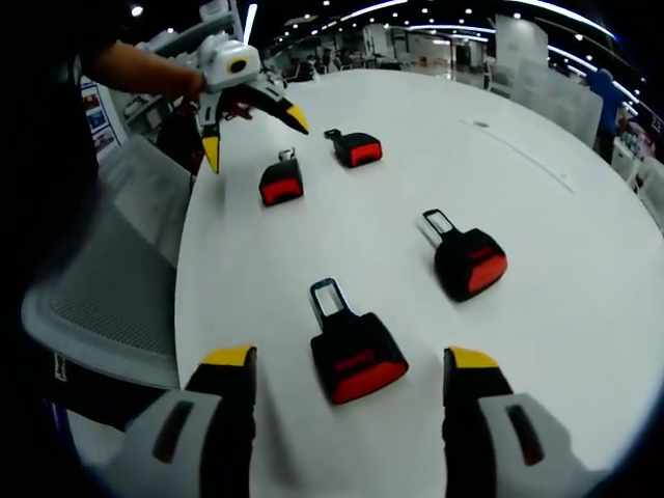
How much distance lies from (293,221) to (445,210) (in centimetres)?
16.4

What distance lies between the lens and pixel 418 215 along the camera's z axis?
0.209 meters

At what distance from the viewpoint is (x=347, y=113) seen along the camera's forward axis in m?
0.448

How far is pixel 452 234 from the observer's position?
0.162 metres

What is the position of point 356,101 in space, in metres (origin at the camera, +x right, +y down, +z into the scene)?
(0.049, -0.448, 0.526)

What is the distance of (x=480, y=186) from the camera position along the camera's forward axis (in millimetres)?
223

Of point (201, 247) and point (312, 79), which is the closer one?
point (201, 247)

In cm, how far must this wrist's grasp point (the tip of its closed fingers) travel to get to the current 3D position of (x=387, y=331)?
2.9

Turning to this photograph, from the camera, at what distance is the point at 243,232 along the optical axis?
237 millimetres

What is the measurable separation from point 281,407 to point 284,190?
0.219 m

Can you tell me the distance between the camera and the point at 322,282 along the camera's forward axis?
6.62 inches

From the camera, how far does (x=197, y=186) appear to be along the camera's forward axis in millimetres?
357

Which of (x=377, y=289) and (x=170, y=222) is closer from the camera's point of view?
(x=377, y=289)

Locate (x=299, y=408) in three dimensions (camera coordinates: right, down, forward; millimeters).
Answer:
(-28, 106, 121)

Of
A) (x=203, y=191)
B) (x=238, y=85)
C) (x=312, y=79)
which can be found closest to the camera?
(x=238, y=85)

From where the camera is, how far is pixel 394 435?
10.1 cm

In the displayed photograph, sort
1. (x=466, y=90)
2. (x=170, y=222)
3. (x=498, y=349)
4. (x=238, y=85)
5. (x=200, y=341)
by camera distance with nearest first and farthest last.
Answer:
(x=498, y=349) → (x=200, y=341) → (x=238, y=85) → (x=170, y=222) → (x=466, y=90)

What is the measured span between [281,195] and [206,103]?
18.0 centimetres

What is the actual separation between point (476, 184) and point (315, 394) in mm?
282

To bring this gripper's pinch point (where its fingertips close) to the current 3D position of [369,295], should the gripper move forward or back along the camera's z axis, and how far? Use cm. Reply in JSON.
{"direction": "forward", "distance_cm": 4.1}

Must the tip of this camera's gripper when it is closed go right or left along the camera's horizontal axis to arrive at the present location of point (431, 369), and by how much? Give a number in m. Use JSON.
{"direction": "right", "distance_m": 0.058}

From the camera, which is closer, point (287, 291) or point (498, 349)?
point (498, 349)

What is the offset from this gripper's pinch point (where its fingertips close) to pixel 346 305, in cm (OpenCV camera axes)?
(0.0, -2.6, 2.3)

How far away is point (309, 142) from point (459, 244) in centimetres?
32.3

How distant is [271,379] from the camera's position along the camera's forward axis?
13.6cm

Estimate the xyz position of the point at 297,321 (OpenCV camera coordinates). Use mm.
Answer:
(-33, 52, 162)

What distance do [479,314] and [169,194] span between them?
566 mm
